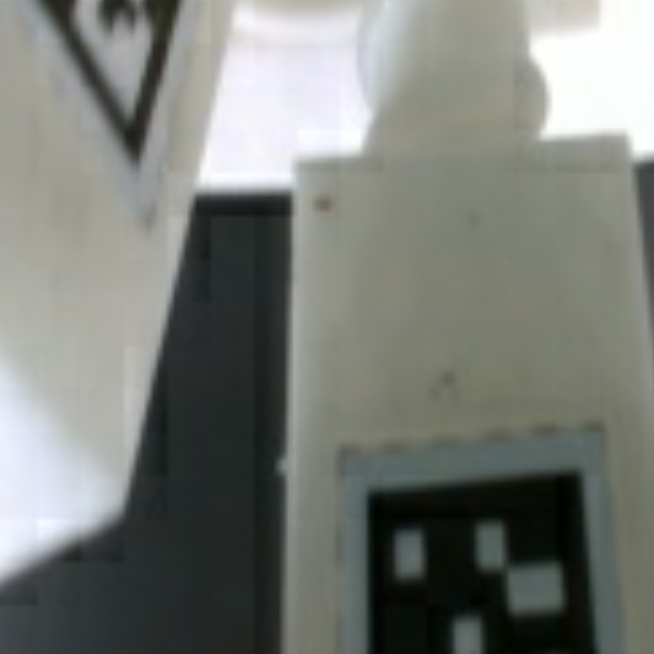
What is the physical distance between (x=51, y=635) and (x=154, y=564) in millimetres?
47

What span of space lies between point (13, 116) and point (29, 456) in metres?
0.020

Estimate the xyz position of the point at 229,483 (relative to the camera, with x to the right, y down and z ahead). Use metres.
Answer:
(-0.029, 0.027, 0.265)

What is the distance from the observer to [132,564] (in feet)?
0.941

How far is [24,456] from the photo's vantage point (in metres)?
0.096

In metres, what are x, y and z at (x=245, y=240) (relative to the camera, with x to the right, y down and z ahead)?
(-0.020, -0.012, 0.217)

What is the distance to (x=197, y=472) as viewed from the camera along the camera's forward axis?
26.4 centimetres

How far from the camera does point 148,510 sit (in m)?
0.272

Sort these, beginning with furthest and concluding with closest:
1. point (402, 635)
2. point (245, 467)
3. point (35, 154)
point (245, 467) → point (35, 154) → point (402, 635)

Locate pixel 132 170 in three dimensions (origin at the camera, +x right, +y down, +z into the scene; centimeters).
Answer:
(-2.3, -1.0, 10.6)

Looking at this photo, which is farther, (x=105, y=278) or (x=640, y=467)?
(x=105, y=278)

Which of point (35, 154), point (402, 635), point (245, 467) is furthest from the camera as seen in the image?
point (245, 467)

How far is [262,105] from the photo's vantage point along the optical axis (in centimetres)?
16.0

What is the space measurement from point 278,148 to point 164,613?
163 millimetres

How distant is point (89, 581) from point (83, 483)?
203 mm

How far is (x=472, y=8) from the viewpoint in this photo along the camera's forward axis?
0.095 meters

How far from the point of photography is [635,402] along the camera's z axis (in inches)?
3.08

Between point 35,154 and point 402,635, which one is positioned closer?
point 402,635

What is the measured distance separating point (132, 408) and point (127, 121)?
0.019 m

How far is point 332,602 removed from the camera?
7.6cm

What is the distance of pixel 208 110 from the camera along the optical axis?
118mm

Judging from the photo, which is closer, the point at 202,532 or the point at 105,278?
the point at 105,278
